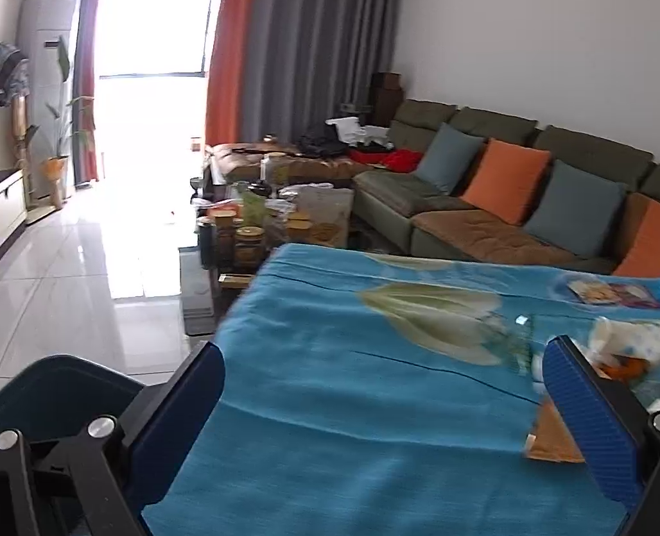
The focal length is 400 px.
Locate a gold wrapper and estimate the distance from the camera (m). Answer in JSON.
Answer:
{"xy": [553, 434], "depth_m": 0.209}

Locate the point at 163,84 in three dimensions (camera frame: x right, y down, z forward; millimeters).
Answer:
(-1624, -1655, 3187)

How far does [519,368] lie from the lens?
0.305m

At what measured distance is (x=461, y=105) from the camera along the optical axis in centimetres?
268.8

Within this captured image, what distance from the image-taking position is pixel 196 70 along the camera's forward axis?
322.4 cm

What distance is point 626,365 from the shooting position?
26.2 centimetres

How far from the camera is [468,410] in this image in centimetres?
26.1

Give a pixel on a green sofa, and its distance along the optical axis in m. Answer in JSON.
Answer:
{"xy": [491, 125], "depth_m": 2.138}

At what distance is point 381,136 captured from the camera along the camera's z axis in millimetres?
2998

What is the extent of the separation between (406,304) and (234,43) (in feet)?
11.343

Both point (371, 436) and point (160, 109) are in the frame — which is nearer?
point (371, 436)

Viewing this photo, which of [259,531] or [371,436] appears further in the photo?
[371,436]

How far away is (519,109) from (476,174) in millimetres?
645

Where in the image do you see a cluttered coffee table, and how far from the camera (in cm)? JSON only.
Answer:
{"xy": [264, 220], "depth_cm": 117.5}

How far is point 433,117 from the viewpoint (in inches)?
103.65

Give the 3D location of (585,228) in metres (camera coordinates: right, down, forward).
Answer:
(1.047, -0.145, 1.373)

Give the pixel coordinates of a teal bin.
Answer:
(39,394)

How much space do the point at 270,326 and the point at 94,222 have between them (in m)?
2.690

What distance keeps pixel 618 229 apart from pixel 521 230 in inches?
17.94

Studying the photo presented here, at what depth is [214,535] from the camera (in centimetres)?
16.3

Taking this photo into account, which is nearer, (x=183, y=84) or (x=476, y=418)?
(x=476, y=418)
